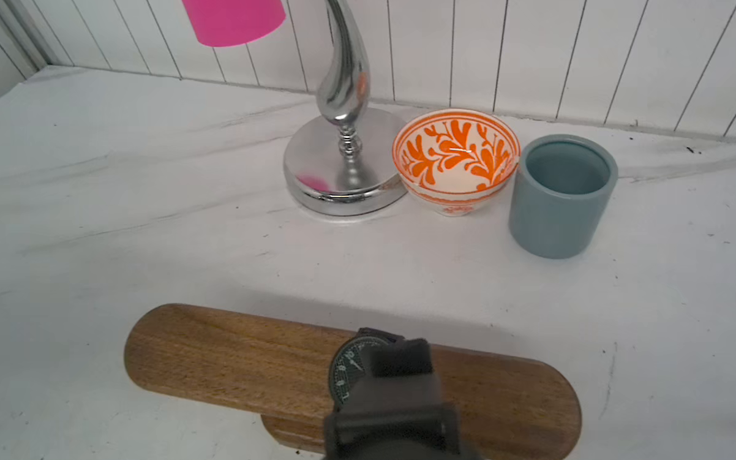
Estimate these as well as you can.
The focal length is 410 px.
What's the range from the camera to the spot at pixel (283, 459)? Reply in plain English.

The spot at pixel (283, 459) has a depth from the camera of 10.8 inches.

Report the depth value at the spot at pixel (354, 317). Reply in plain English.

The camera sees the spot at pixel (354, 317) at a depth of 13.4 inches.

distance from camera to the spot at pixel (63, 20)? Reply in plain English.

The distance between the lens and the spot at pixel (63, 20) is 27.3 inches.

